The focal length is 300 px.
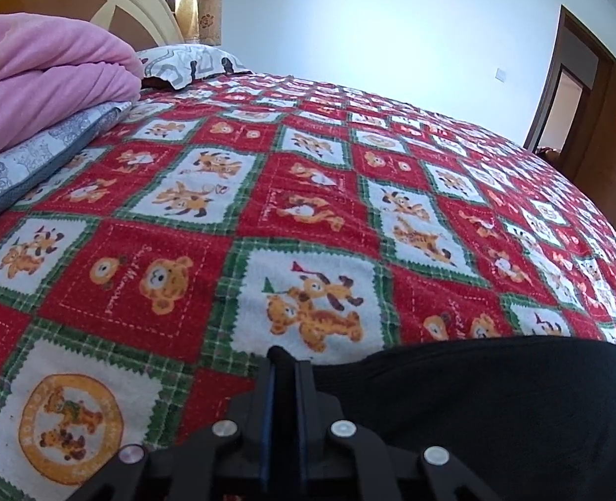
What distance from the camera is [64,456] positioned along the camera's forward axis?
0.066 m

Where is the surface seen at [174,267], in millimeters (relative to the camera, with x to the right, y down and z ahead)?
(-73, 8, 156)

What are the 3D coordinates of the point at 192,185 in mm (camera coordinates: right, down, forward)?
(-95, -57, 238)

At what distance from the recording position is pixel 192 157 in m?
0.285

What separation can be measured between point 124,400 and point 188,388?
28mm

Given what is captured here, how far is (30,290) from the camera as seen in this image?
11.9cm

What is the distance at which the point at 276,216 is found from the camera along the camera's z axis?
0.693 feet

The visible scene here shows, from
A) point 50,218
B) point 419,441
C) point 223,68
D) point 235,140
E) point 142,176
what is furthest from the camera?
point 223,68

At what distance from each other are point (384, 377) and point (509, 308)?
5.51 inches

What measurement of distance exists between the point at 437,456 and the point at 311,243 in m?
0.148

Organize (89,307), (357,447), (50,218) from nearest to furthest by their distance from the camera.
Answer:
(357,447) → (89,307) → (50,218)

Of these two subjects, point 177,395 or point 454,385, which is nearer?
point 177,395

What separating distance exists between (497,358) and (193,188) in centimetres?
24.9

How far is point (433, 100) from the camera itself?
6.281ft

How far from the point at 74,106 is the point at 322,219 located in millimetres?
326

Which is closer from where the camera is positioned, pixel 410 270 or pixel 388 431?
pixel 388 431

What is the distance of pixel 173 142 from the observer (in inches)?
12.46

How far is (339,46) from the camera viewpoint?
5.667 ft

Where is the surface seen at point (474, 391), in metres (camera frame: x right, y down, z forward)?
(0.085, 0.066, 0.122)

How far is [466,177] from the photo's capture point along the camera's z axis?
0.414 metres

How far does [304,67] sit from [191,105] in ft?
5.641

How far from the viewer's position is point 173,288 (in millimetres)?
144

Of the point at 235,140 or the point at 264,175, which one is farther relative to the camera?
the point at 235,140
